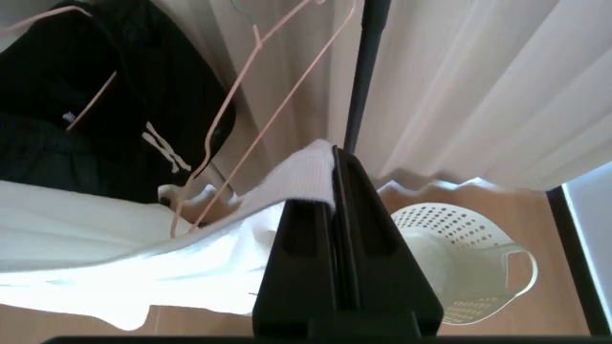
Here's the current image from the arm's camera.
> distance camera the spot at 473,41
63.4 cm.
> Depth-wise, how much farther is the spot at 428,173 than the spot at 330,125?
36.4 cm.
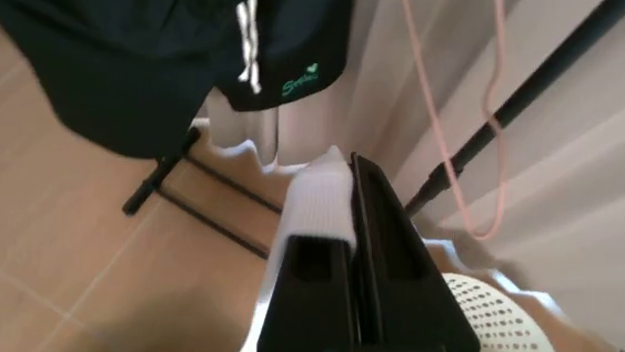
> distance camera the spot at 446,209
108.3 cm.
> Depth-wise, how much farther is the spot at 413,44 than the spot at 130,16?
29.6 cm.
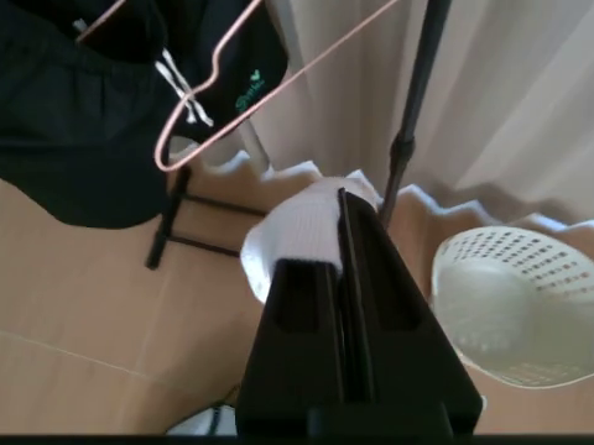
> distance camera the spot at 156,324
135.8 cm.
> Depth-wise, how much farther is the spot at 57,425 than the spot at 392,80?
44.6 cm.
